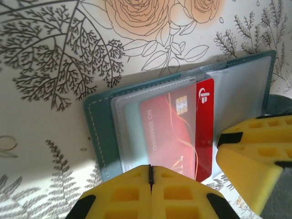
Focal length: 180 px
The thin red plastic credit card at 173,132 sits 3.1 centimeters from the gripper's fingertips.
